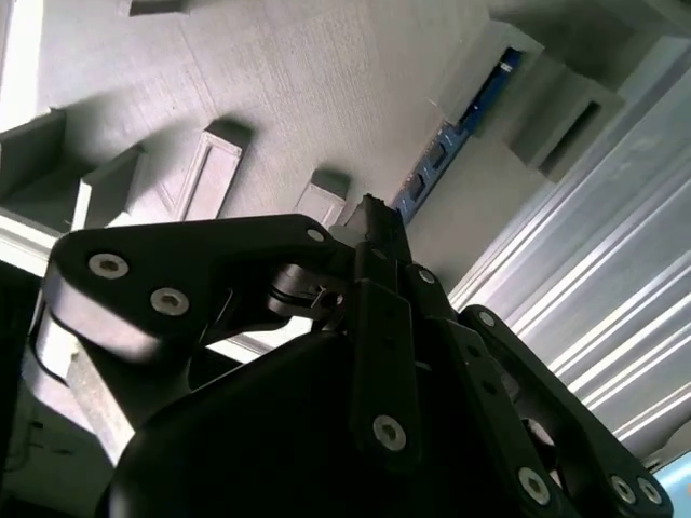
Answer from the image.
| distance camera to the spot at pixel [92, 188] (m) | 0.155 |
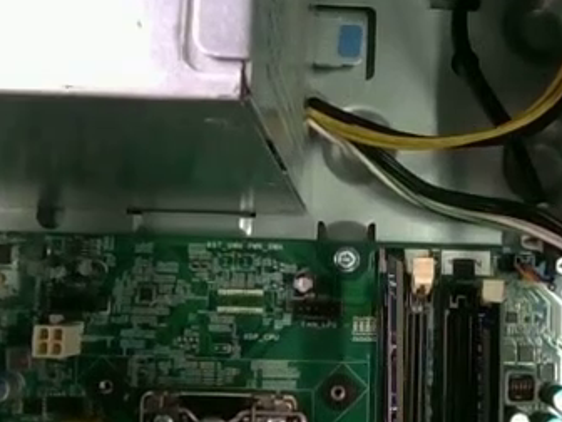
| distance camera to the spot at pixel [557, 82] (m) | 0.168 |
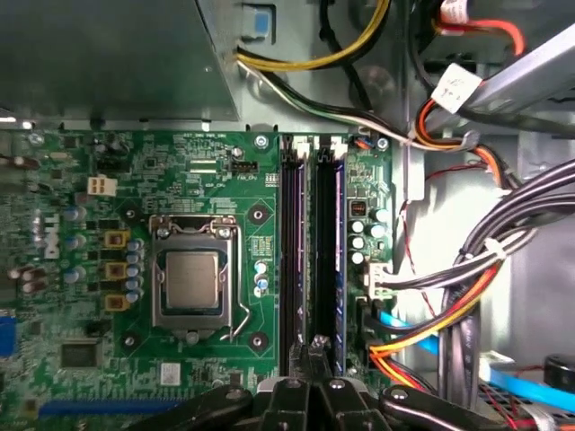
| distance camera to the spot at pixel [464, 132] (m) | 0.201 |
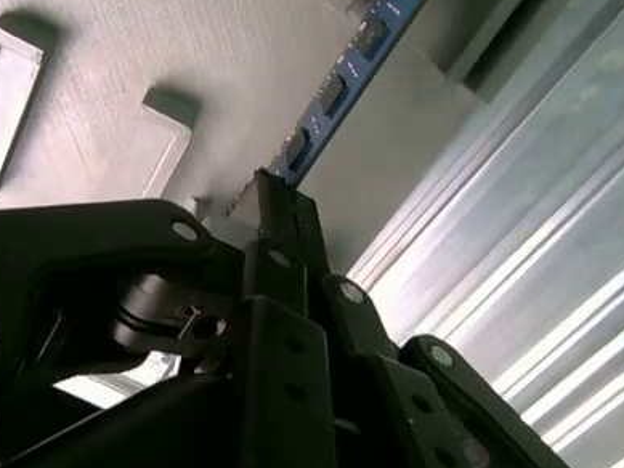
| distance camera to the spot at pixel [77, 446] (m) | 0.068 |
